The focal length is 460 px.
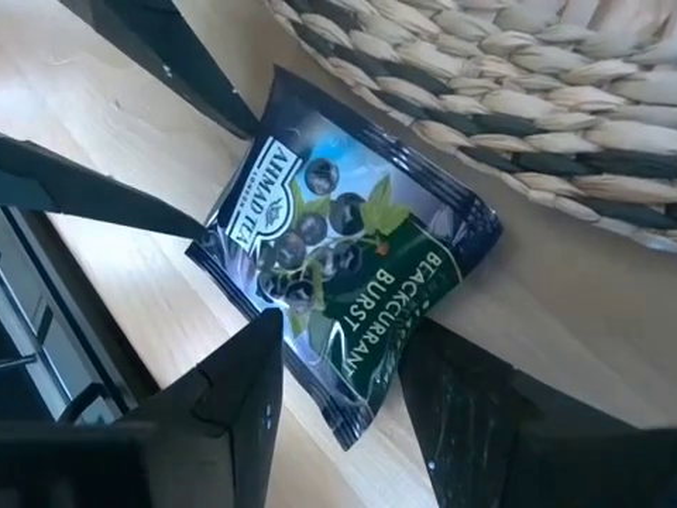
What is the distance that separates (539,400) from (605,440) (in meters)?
0.018

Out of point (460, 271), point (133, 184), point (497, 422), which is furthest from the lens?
point (133, 184)

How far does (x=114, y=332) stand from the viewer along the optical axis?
0.518 feet

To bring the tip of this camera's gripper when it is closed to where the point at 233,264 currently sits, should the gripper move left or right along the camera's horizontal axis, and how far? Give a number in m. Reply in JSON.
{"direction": "left", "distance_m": 0.031}

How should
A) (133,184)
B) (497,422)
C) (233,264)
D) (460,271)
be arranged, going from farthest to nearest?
1. (133,184)
2. (233,264)
3. (460,271)
4. (497,422)

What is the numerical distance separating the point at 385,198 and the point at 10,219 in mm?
177

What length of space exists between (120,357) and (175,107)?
8.7cm

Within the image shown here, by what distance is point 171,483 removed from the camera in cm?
3.5

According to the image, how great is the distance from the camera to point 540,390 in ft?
0.223

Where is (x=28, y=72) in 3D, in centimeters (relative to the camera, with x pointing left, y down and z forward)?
(12.8, -7.5, 18.0)

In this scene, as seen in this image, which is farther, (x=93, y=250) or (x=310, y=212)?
(x=93, y=250)

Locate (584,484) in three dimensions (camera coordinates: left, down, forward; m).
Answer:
(-0.026, 0.025, 0.050)

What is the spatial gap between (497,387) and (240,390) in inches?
1.48

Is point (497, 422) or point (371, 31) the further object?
point (371, 31)

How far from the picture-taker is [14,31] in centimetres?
18.5

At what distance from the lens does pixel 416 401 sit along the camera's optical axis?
96 mm

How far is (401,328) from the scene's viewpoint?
0.097m

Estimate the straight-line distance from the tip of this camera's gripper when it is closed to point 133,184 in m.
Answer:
0.091

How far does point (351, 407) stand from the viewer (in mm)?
105

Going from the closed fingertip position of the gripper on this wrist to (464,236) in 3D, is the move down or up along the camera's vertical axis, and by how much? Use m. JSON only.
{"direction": "up", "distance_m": 0.022}

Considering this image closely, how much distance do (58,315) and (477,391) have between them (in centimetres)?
16.4

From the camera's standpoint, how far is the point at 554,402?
0.212 feet

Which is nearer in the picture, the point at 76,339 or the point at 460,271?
the point at 460,271

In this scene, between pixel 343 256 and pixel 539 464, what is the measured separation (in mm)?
57

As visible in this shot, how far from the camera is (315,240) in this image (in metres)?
0.106

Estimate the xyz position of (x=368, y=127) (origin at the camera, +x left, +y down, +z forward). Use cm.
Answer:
(-0.6, -2.8, 10.0)

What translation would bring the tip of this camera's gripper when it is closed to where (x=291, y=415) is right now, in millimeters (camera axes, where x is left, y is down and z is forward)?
(16, 24, 11)
